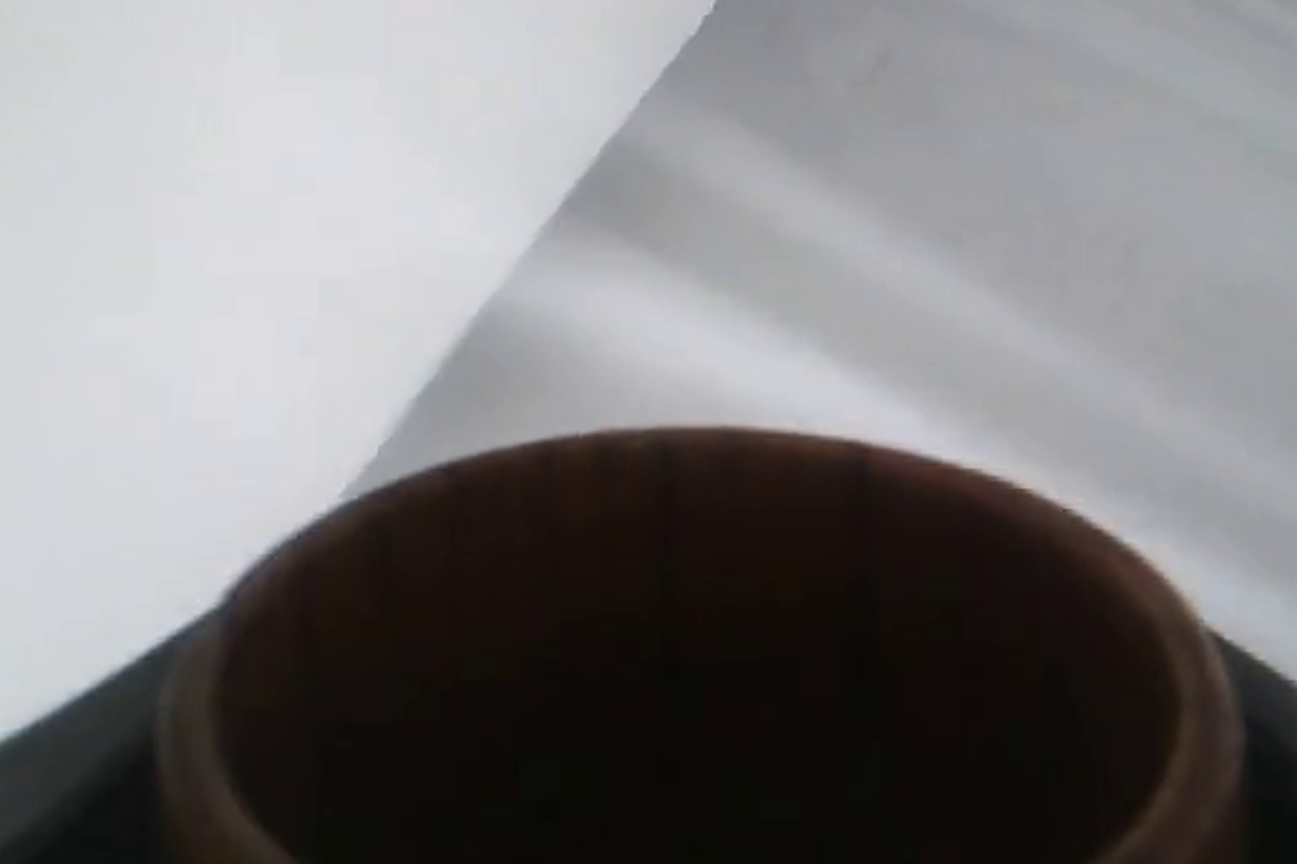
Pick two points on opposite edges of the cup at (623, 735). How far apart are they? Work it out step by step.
True size ≈ 7.4 cm
Edge pixels: (157, 735), (1240, 735)
Size in the image = 1240 − 157 = 1083 px
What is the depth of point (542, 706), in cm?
12.2
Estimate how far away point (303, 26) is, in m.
0.317
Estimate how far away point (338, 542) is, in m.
0.108
